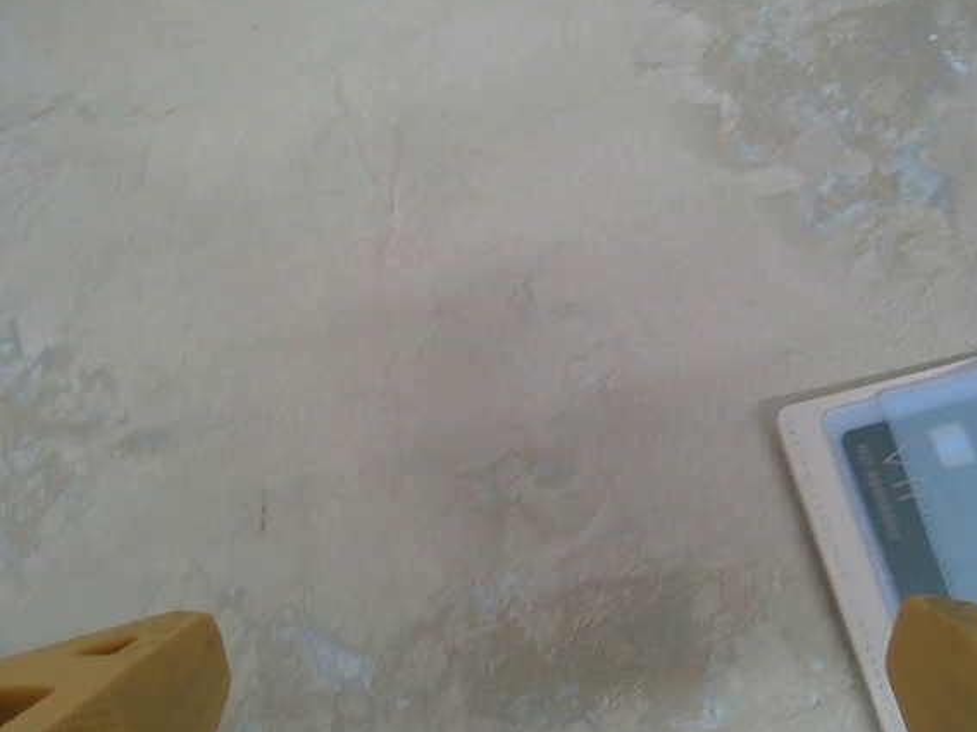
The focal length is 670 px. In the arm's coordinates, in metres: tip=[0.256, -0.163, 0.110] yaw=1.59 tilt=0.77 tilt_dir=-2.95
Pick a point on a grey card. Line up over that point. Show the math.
Grey card: at (965, 479)
Where the gripper would land: (605, 617)
Gap right in the picture ~ 0.097 m
Gap up in the picture ~ 0.035 m
Picture right, in the arm's axes = (cos(yaw), sin(yaw)) = (cos(1.59), sin(1.59)) = (-0.019, 1.000)
Picture up, in the arm's axes = (-sin(yaw), cos(yaw)) = (-1.000, -0.019)
Move = gap right * picture right + gap up * picture up = 0.097 * (-0.019, 1.000) + 0.035 * (-1.000, -0.019) = (-0.037, 0.096) m
New position = tip + move = (0.256, -0.163) + (-0.037, 0.096) = (0.219, -0.067) m
Distance to move = sqrt((-0.037)**2 + 0.096**2) = 0.103 m
Lined up to begin with (within 0.02 m)? 0.103 >= 0.02, so no
